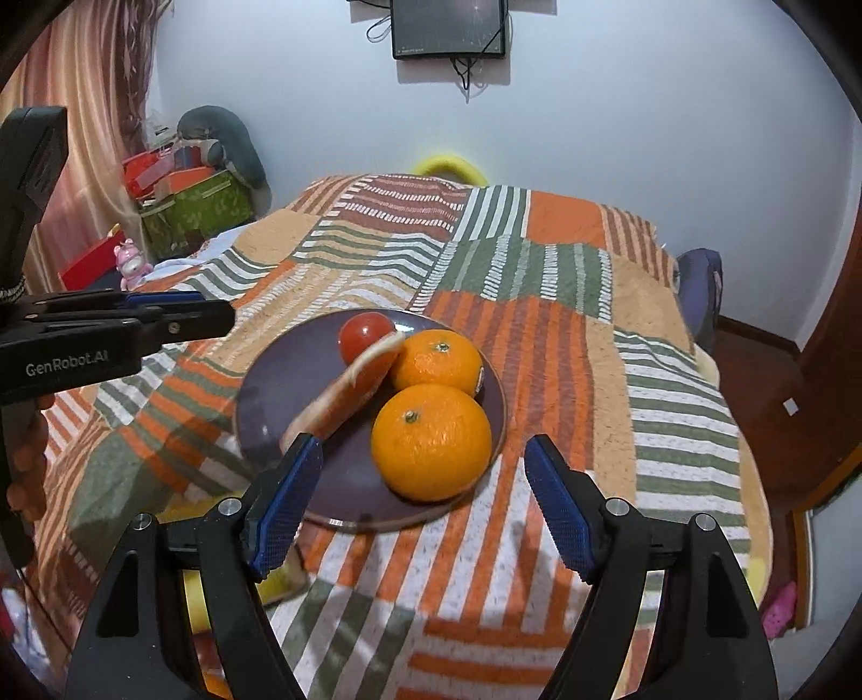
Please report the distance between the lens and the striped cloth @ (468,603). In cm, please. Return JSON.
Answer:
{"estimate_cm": 14.6}
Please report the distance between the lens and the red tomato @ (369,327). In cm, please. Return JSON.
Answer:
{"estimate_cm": 24.1}
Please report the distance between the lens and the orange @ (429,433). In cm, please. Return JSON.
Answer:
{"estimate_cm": 16.2}
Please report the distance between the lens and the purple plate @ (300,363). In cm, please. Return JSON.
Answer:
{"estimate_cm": 25.9}
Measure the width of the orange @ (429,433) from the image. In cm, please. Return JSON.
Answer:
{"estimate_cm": 6.5}
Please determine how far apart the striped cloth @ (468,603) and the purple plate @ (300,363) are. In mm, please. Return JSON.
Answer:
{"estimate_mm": 213}
